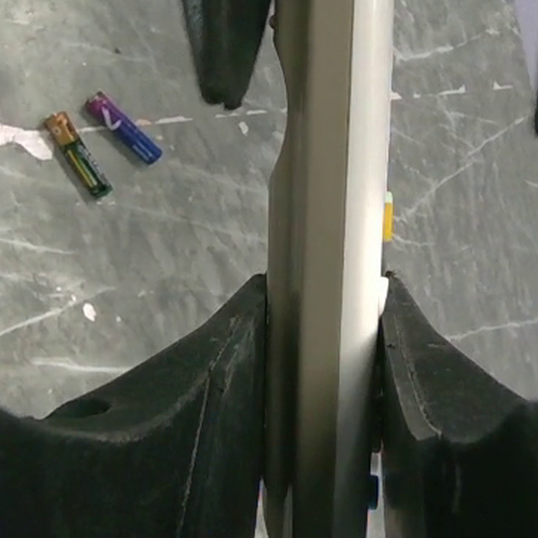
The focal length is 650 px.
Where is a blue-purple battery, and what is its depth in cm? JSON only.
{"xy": [100, 105], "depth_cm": 30.5}
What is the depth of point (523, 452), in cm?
3.3
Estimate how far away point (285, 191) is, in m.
0.114
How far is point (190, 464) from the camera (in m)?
0.068
